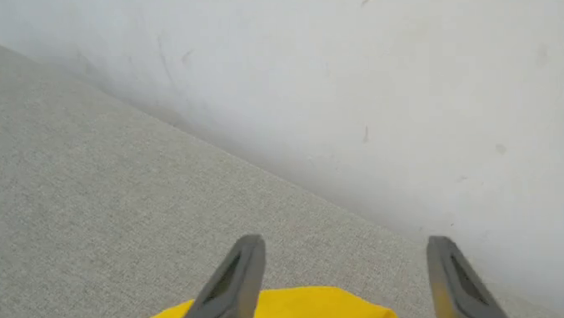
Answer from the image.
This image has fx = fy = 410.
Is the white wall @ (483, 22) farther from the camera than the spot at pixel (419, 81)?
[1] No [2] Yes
[1]
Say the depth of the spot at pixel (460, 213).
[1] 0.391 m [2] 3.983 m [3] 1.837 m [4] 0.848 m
[1]
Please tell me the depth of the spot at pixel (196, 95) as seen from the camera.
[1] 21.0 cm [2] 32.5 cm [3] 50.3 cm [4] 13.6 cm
[3]
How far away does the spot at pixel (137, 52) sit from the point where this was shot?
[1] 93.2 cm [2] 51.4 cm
[2]
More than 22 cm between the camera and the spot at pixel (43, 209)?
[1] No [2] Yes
[2]
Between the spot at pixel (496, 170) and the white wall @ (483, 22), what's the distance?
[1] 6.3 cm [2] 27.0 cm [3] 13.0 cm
[3]
